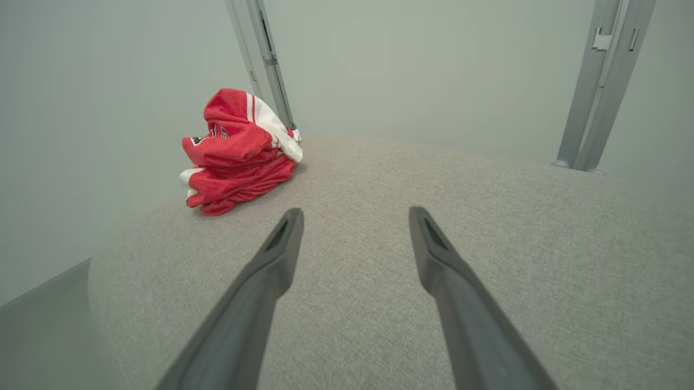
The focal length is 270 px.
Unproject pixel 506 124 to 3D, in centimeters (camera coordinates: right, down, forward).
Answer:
(38.2, -16.8, 63.8)

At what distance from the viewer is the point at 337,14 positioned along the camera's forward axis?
31.45 inches

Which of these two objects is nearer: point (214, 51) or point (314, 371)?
point (314, 371)

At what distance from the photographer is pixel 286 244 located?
0.289ft

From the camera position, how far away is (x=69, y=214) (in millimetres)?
768

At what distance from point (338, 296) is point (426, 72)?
2.194 ft

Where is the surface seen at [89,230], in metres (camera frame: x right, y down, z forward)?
(-0.813, 0.114, 0.815)

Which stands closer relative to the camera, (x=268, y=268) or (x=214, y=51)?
(x=268, y=268)

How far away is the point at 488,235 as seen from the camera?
0.811ft

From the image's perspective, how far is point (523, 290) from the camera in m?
0.196

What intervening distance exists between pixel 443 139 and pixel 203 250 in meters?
0.672

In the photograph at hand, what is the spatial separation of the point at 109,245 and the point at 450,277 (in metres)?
0.495

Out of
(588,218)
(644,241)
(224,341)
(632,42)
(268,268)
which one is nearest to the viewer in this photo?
(224,341)

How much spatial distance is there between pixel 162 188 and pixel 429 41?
97.4cm

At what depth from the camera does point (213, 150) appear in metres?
0.334

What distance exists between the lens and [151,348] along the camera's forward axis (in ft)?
0.763

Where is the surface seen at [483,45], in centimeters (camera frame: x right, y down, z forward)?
(30.5, -33.3, 58.9)

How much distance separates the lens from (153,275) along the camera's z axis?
0.994 ft

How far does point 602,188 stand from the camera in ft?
0.946

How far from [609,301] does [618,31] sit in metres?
0.529

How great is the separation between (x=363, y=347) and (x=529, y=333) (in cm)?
11.0

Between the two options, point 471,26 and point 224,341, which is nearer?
point 224,341

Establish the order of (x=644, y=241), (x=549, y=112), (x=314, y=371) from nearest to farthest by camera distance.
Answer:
(x=314, y=371) < (x=644, y=241) < (x=549, y=112)
